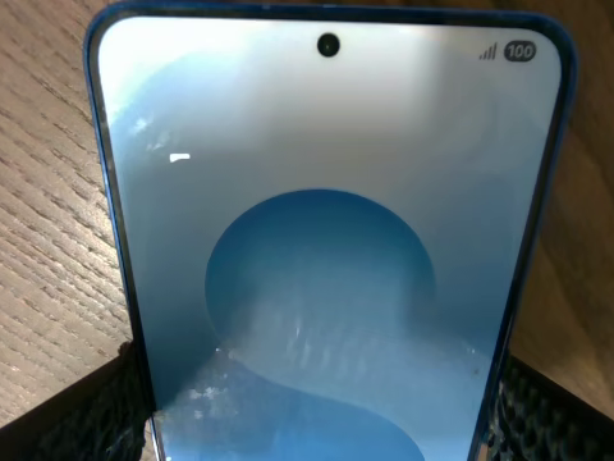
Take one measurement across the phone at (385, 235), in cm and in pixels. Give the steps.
Real span ≈ 7.6 cm
Opposite edges: (116, 231), (533, 238)
Span in pixels = √((533 - 116)² + (238 - 231)²) = 417 px
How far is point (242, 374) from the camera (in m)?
0.087
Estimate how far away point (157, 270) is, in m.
0.079
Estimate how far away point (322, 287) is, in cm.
7.9
